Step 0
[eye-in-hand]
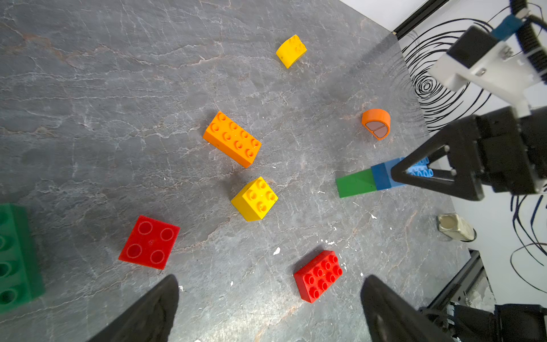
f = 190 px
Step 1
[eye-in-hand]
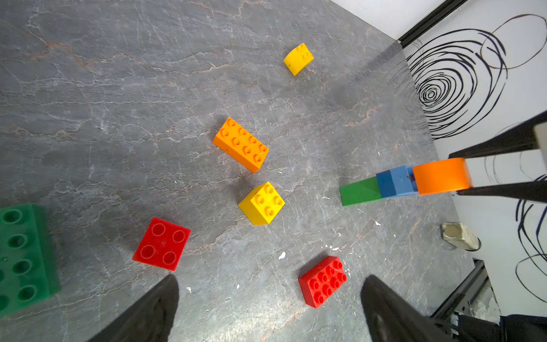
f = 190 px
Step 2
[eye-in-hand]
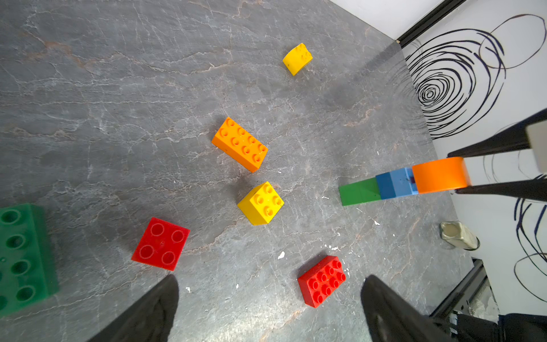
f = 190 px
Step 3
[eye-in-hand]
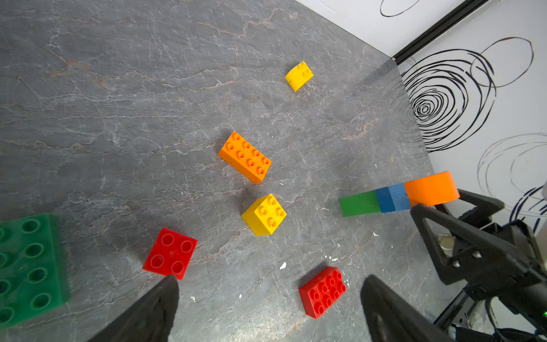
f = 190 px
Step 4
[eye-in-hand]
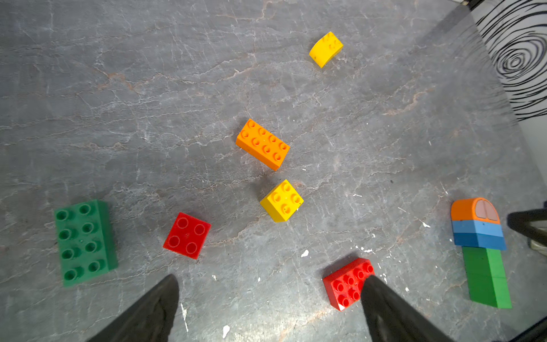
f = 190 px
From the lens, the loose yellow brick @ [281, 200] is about 0.208 m away.
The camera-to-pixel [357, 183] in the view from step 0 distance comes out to 0.290 m.
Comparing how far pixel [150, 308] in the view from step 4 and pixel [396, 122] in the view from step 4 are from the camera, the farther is pixel [396, 122] in the view from step 4.
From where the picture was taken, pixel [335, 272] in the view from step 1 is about 0.254 m away.
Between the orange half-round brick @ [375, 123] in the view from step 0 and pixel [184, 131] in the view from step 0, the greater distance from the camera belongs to the orange half-round brick @ [375, 123] in the view from step 0.
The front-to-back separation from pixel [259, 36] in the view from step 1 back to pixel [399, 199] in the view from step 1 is 0.102 m.
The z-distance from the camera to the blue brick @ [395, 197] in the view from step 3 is 0.245 m.
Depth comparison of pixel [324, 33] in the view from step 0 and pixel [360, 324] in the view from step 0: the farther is pixel [324, 33] in the view from step 0.
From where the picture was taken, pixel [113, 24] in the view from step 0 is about 0.206 m away.
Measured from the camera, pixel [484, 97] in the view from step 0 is 0.540 m away.
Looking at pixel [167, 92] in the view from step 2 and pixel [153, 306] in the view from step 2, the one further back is pixel [167, 92] in the view from step 2.
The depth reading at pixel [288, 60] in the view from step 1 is 0.329 m.
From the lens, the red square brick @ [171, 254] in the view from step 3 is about 0.156 m away.
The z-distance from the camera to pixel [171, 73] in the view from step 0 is 0.226 m.
